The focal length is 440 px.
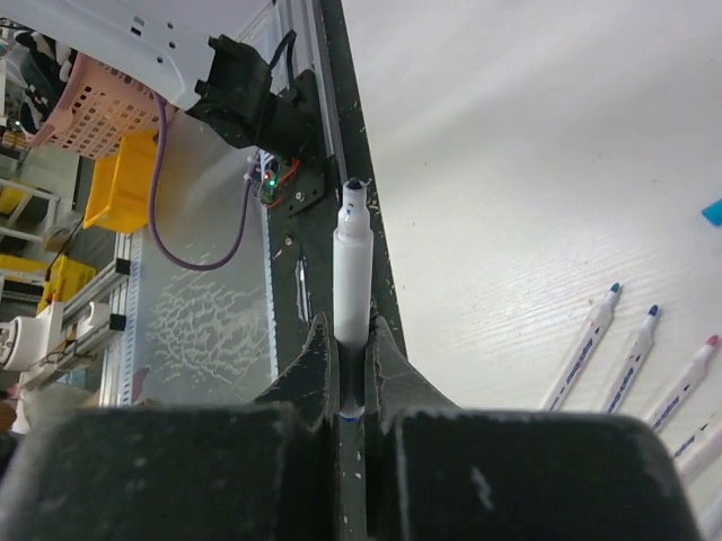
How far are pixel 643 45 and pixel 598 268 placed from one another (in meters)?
0.164

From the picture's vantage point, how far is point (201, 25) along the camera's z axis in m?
0.709

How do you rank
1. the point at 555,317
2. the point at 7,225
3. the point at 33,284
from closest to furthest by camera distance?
the point at 555,317 → the point at 33,284 → the point at 7,225

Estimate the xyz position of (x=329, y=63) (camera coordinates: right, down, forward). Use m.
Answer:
(-0.039, -0.266, 0.559)

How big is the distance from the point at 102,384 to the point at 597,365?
2.570 ft

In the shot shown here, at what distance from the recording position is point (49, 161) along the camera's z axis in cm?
435.0

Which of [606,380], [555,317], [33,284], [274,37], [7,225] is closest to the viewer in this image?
[606,380]

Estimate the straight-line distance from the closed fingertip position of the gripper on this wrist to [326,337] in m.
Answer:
0.032

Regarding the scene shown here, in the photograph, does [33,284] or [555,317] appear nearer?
[555,317]

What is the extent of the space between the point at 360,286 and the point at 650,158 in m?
0.275

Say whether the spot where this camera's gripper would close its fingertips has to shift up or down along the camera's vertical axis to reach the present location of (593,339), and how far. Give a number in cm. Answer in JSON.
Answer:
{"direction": "down", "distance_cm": 2.7}

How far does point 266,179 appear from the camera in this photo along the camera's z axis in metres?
0.547

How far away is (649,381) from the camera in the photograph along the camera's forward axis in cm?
26.0

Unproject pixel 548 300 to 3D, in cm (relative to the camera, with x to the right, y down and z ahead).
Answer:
(13.3, 2.0, 31.0)

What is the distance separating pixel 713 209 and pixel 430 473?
0.997 feet

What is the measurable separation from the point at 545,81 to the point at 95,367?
86.5cm

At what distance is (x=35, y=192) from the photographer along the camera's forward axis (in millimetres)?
4116

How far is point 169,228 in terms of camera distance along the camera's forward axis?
2.413ft

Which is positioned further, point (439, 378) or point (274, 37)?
point (274, 37)

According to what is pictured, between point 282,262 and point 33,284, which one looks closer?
point 282,262

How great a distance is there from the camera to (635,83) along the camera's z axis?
30.5 centimetres

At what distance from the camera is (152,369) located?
652 millimetres

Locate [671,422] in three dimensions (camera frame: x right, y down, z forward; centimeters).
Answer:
(17.7, 8.6, 24.9)

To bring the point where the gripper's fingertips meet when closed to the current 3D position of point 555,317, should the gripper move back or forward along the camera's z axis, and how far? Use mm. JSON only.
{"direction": "forward", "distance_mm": 154}

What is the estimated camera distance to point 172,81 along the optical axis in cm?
39.5

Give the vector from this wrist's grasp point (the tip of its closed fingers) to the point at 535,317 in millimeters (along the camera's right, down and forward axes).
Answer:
(126, 16, 163)

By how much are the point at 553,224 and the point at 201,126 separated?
63.3 centimetres
